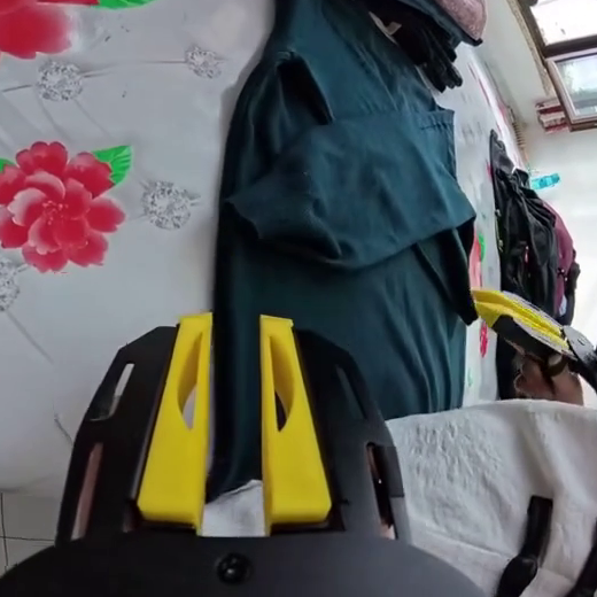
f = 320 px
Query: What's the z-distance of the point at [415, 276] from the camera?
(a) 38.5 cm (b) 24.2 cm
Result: a
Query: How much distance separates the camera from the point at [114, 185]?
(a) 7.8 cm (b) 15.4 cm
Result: b
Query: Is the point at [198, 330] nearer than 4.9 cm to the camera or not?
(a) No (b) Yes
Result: a
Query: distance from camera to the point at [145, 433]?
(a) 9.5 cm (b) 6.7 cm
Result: b
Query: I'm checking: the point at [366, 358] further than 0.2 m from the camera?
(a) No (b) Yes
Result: b
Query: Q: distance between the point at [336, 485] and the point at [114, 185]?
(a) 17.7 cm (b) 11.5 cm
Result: a
